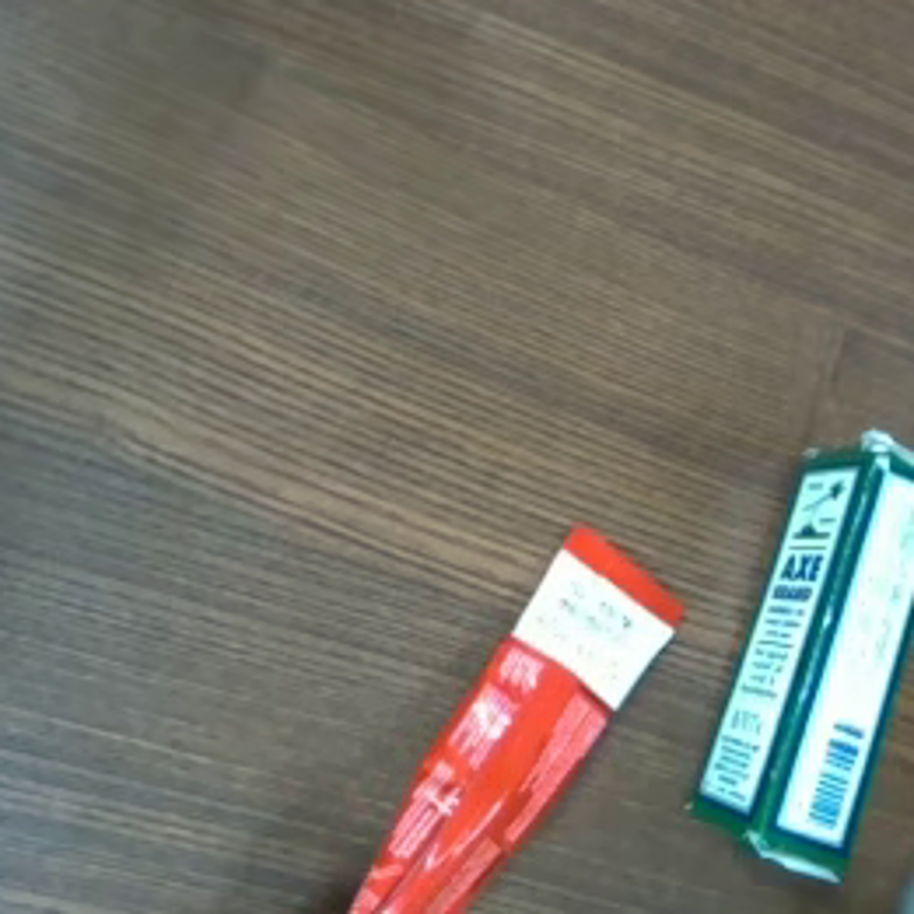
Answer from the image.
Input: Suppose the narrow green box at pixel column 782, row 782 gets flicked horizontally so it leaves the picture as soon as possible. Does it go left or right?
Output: Right.
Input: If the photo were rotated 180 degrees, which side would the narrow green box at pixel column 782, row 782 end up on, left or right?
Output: Left.
